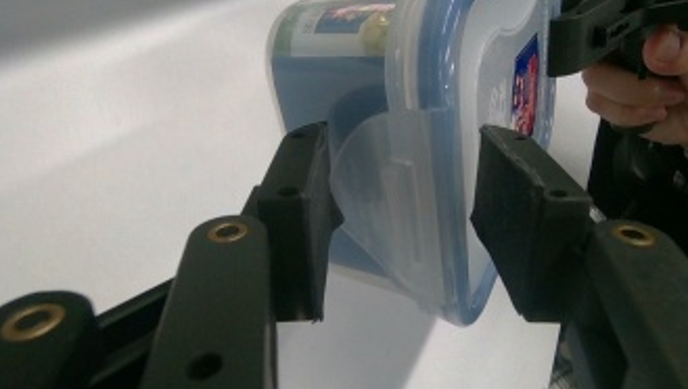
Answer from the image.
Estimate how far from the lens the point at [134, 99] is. Approximately 0.177 m.
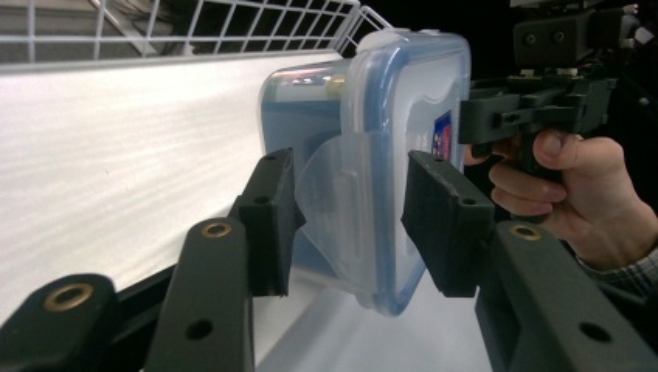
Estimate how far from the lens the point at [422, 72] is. Approximately 0.139 m.
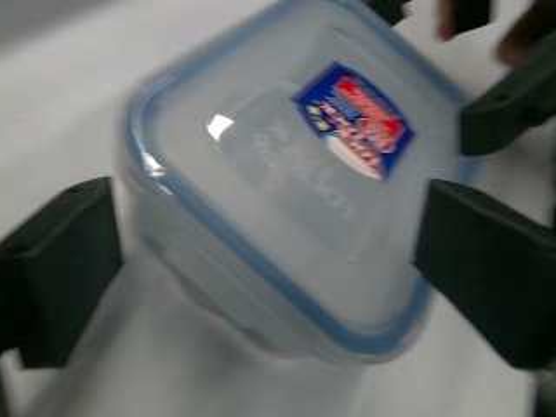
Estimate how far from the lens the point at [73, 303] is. Approximately 0.071 m.
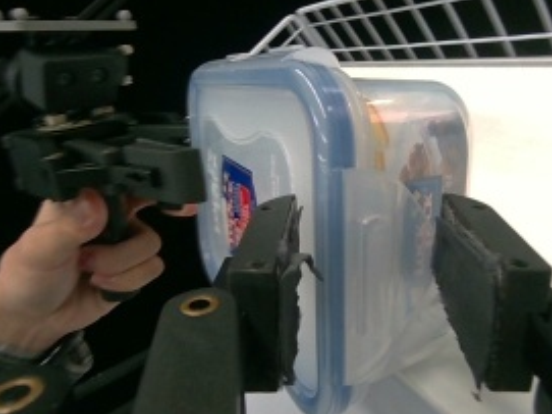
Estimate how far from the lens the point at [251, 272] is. Approximately 0.073 m.
